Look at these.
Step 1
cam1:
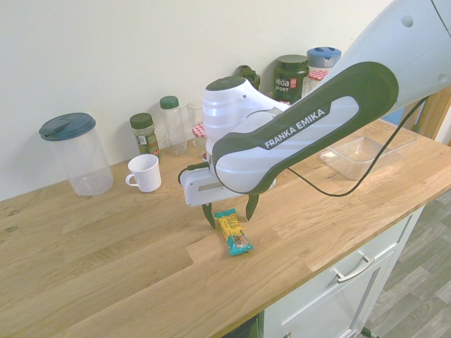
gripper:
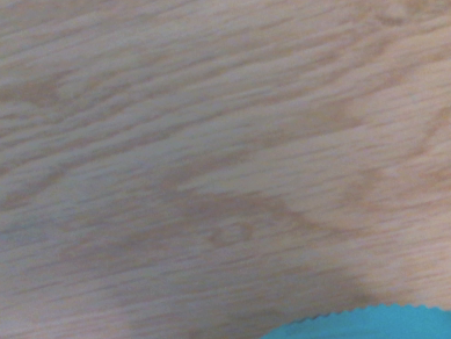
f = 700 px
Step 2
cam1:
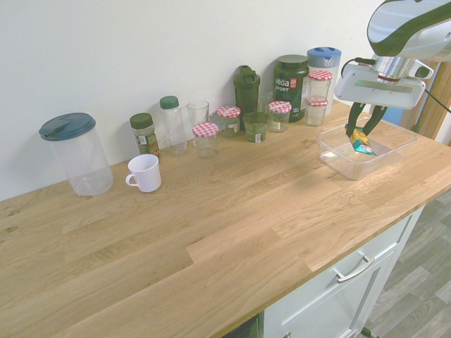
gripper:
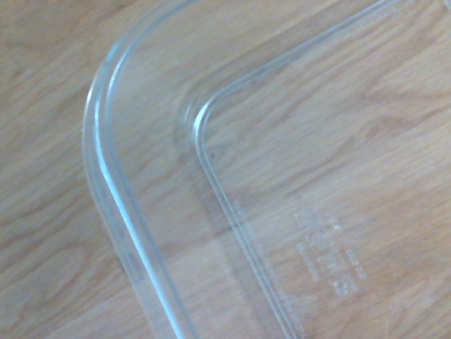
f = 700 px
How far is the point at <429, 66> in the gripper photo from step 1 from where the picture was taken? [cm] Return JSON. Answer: {"answer_cm": 15.3}
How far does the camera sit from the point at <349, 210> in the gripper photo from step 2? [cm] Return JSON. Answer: {"answer_cm": 27.4}
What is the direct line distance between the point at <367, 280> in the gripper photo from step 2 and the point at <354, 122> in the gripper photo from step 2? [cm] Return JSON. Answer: {"answer_cm": 6.0}
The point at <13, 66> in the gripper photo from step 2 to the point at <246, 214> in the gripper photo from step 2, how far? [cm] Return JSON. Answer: {"answer_cm": 11.8}
